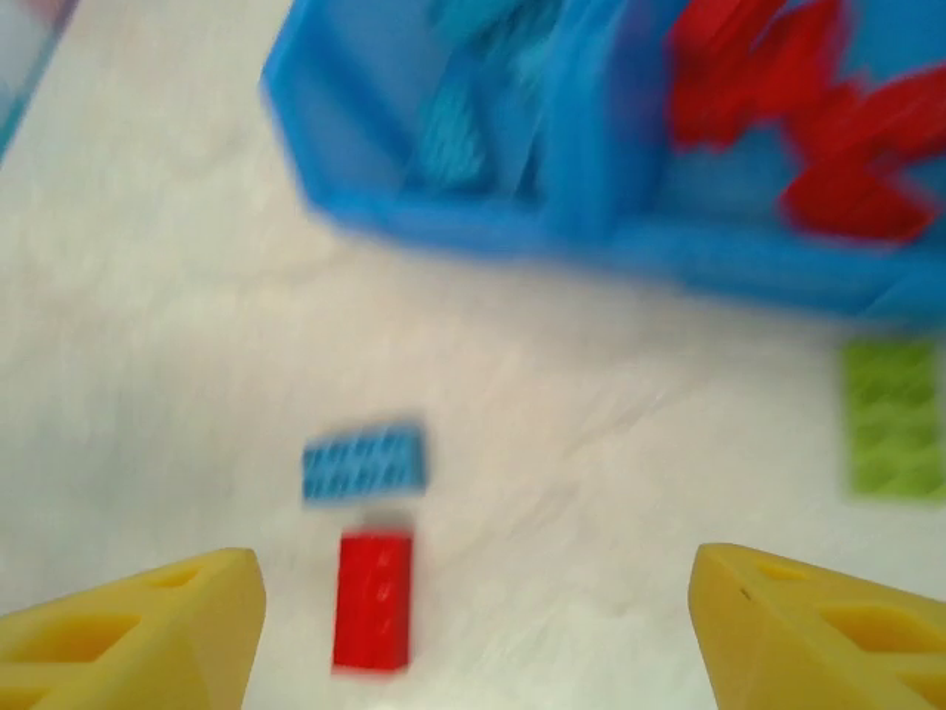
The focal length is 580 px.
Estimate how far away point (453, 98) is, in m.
0.336
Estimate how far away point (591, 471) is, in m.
0.269
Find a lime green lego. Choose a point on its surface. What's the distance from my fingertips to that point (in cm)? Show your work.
Where the fingertips would meet: pixel (475, 576), depth ≈ 9.3 cm
Lime green lego: pixel (889, 373), depth ≈ 22.7 cm
Ahead = object depth - fingertip depth = 22.7 - 9.3 = 13.4 cm
Right of the fingertips ≈ 16.5 cm
Down from the fingertips ≈ -2.9 cm
Total distance = √(ahead² + right² + down²) = √(13.4² + 16.5² + (-2.9)²) = 21.5 cm
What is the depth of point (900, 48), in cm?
26.7
